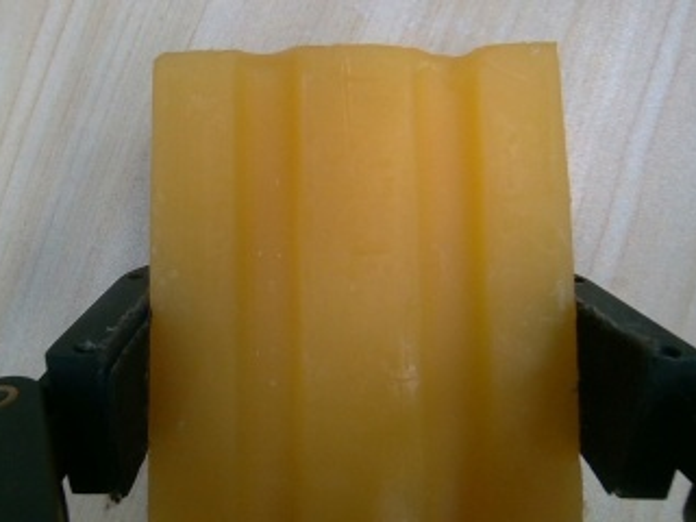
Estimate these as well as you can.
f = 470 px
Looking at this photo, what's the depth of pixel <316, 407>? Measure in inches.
2.8 inches
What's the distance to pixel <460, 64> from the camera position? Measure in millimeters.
77 millimeters
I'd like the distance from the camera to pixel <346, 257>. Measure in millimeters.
72 millimeters
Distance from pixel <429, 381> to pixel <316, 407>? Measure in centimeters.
1.7 centimeters
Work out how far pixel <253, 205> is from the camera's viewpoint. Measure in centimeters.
7.3 centimeters
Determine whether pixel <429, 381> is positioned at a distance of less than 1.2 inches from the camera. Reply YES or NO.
NO
